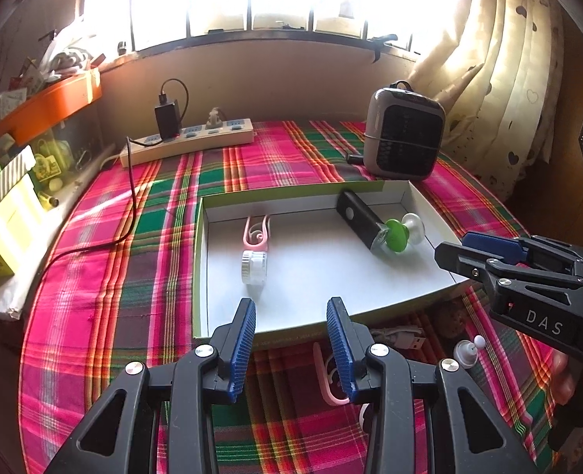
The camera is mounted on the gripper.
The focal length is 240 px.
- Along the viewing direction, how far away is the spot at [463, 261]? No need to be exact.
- ~5 in
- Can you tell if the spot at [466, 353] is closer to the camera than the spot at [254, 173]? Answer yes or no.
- yes
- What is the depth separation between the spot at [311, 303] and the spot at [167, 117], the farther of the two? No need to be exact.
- ~6 in
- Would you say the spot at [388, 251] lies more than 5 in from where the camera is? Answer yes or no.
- yes
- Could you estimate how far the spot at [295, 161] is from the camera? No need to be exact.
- ~14 in
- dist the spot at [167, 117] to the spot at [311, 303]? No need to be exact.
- ~15 in
